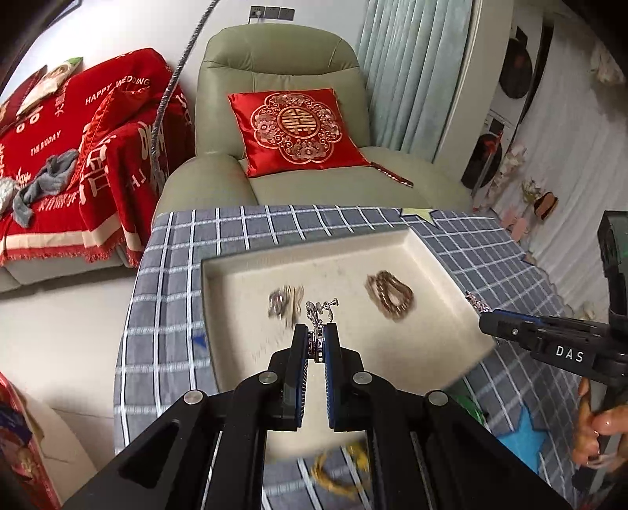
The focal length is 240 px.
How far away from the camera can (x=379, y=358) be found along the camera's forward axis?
0.744 feet

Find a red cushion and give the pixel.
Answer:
[298, 130]

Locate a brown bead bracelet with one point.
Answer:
[389, 294]

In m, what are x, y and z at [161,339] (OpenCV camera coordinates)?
(-0.159, 0.074, 0.204)

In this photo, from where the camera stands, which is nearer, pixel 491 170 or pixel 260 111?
pixel 260 111

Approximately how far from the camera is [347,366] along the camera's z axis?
0.282ft

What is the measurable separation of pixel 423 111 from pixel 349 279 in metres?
0.930

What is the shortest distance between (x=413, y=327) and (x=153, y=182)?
75.6 cm

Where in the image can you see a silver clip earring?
[319,310]

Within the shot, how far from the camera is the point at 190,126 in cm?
99.3

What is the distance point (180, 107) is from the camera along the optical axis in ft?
2.864

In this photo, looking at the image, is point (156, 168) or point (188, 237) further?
point (156, 168)

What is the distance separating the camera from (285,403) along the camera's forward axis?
0.066m

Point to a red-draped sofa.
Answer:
[65,124]

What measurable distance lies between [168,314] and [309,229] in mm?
227

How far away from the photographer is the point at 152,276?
0.250m

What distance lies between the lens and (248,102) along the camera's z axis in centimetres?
66.9

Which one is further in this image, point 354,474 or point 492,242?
point 492,242

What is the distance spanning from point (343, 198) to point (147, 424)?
2.002 ft

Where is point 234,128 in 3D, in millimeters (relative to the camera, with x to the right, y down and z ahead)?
(-301, -511, 747)

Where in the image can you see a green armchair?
(283, 51)

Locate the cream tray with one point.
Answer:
(236,271)

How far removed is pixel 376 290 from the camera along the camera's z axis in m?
0.286
